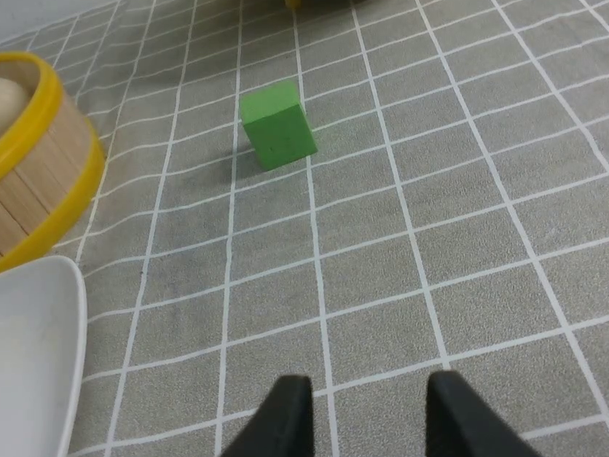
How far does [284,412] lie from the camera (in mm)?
98

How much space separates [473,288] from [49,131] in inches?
10.96

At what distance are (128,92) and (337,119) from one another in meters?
0.210

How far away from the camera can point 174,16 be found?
0.642 meters

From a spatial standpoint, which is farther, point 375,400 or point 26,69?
point 26,69

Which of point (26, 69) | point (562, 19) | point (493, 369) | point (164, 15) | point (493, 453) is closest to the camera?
point (493, 453)

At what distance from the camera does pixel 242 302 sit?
1.044ft

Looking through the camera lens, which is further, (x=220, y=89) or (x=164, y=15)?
(x=164, y=15)

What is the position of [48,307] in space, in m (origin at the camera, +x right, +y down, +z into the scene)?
(-0.132, 0.041, 0.350)

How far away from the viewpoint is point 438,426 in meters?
0.101

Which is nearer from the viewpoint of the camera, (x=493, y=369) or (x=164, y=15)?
(x=493, y=369)

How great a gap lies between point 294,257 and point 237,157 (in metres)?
0.115

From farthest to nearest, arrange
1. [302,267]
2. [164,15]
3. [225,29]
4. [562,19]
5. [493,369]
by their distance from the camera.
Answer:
[164,15]
[225,29]
[562,19]
[302,267]
[493,369]

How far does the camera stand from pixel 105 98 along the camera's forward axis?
1.809ft

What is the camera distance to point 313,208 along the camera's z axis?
1.161 ft

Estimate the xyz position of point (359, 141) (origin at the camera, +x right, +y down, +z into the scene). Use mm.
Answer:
(32, -51, 386)

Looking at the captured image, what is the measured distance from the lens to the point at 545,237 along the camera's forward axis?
283mm

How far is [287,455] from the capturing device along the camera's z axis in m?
0.087

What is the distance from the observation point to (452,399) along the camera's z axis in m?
0.101

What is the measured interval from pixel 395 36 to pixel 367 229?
19.7 cm

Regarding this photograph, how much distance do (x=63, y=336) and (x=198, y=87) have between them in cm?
24.5

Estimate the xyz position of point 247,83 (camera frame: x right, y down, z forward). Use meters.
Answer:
(-0.041, -0.106, 0.489)

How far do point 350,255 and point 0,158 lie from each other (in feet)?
0.683
